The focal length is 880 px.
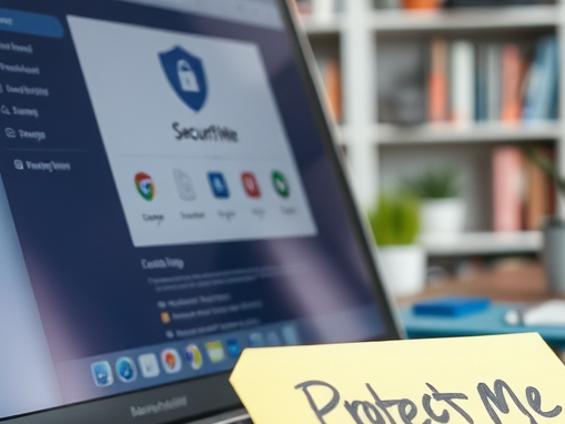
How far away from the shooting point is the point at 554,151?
2.75 m

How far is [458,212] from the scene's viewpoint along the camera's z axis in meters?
2.75

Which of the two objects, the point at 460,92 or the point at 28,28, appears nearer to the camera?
the point at 28,28

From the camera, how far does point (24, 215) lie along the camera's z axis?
469mm

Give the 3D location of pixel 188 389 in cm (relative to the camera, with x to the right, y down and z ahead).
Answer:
(-6, 10, 51)

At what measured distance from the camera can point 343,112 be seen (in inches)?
108

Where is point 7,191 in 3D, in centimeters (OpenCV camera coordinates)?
(-14, -1, 47)

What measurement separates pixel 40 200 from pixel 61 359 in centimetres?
9

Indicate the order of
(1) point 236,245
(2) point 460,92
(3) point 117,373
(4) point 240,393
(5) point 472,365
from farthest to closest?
(2) point 460,92 > (1) point 236,245 > (3) point 117,373 > (5) point 472,365 > (4) point 240,393

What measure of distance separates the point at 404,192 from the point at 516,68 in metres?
0.52

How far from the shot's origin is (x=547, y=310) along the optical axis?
857 mm

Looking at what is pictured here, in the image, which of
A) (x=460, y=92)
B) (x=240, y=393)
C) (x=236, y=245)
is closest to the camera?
(x=240, y=393)

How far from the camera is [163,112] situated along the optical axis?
1.88 feet

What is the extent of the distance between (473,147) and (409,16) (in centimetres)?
53

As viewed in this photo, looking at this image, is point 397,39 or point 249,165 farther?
point 397,39

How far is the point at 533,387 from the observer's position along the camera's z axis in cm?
40

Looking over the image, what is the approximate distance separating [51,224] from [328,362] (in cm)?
20

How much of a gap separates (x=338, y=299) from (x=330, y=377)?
29 centimetres

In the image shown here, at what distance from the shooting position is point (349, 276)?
663 mm

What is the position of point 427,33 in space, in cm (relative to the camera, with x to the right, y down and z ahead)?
(48, -58, 292)

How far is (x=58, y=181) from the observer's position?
492 millimetres

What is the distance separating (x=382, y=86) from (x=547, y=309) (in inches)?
87.5
